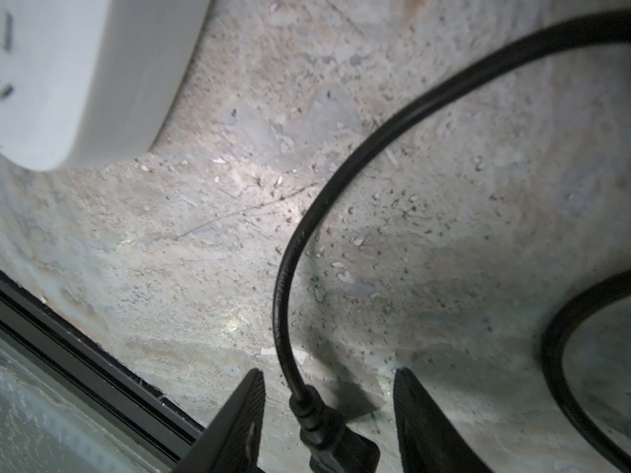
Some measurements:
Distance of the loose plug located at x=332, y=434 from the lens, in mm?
95mm
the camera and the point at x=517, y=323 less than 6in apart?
yes
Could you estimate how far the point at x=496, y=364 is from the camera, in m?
0.088m
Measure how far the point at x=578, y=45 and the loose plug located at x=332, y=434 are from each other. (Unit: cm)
12.3cm
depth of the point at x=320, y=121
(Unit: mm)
78mm
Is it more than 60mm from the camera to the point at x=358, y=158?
yes
